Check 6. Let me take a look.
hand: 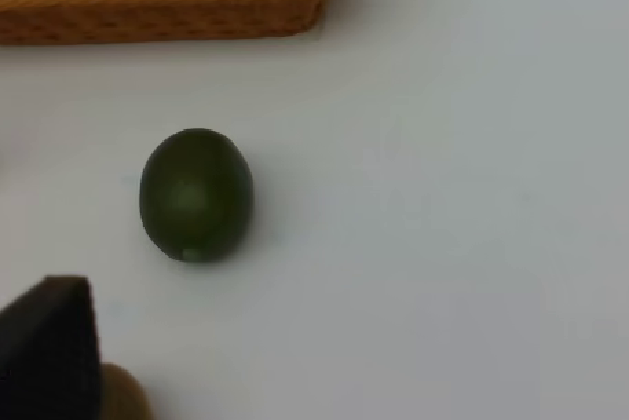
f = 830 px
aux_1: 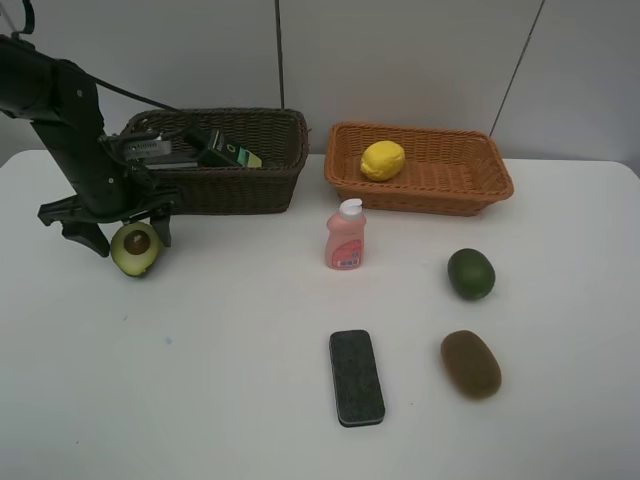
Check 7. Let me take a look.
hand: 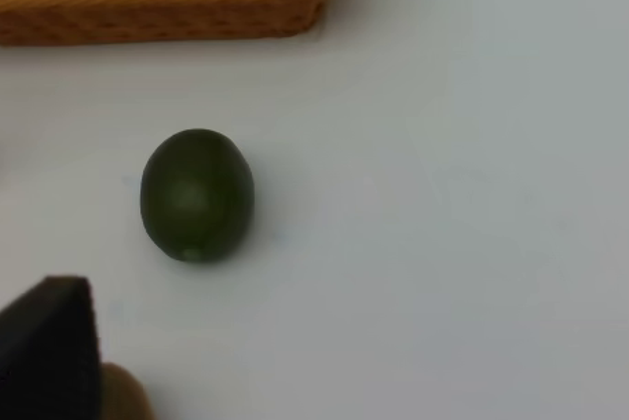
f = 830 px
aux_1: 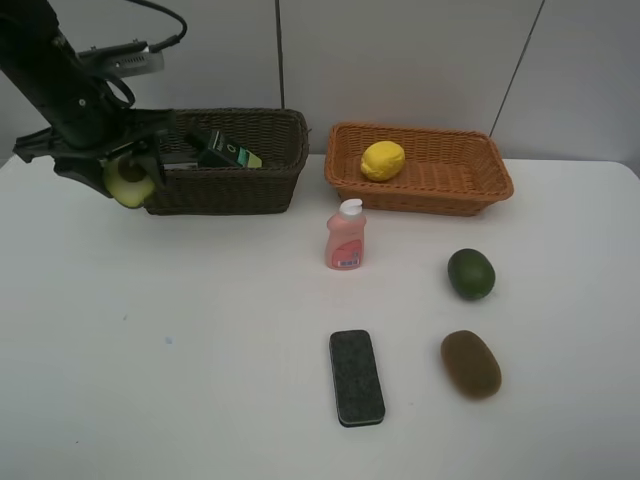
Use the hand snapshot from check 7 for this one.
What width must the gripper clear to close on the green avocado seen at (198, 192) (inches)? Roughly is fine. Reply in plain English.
To fit around the green avocado seen at (198, 192), the fingers should spread 2 inches.
